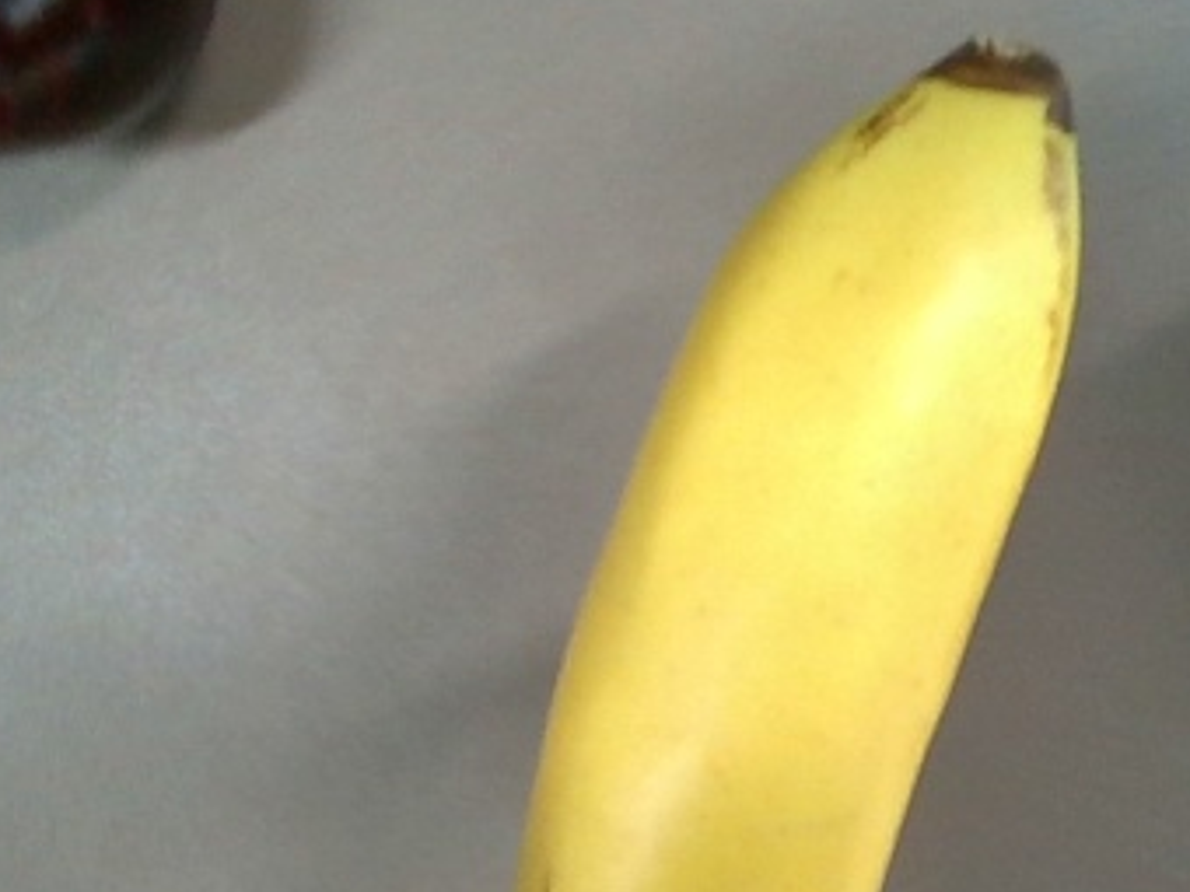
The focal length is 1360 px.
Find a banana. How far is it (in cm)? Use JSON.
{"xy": [848, 428], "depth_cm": 11.5}
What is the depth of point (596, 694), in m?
0.126
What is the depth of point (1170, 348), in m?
0.230
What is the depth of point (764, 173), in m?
0.221
